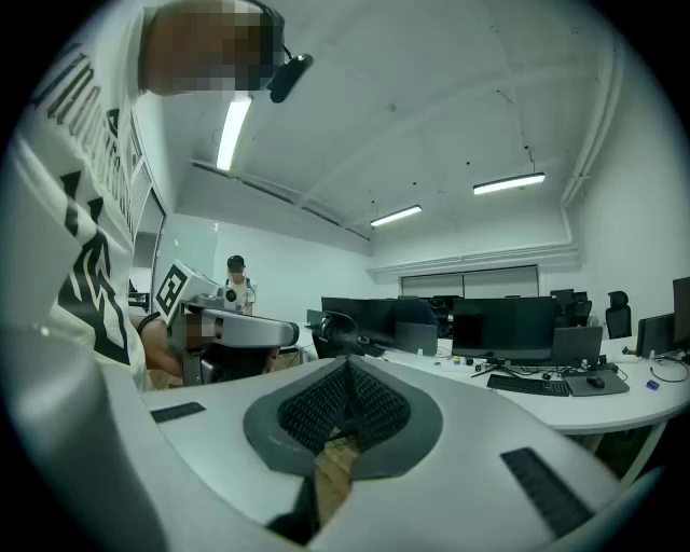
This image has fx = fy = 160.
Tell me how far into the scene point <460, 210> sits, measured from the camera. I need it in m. approx. 3.398 metres
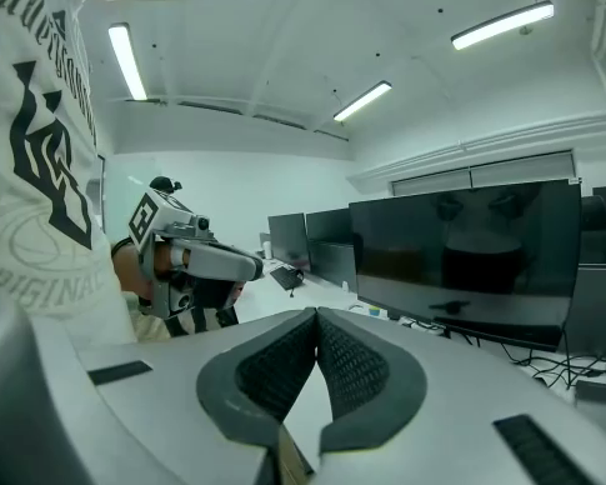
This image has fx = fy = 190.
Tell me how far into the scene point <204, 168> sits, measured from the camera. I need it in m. approx. 3.050 metres
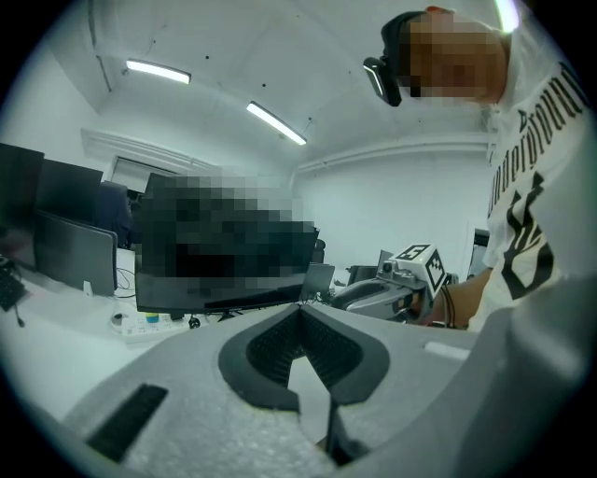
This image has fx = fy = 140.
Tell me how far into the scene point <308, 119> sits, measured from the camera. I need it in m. approx. 2.321 metres
